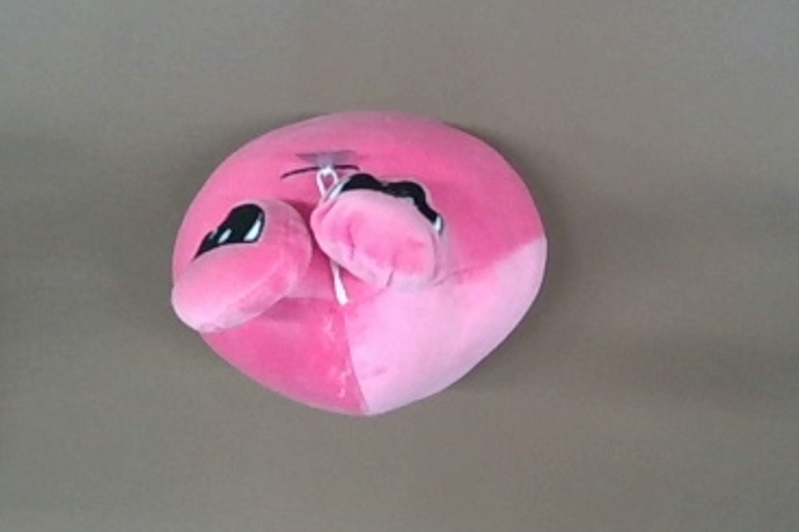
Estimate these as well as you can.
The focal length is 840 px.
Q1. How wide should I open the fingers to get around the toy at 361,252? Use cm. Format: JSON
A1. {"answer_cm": 16.1}

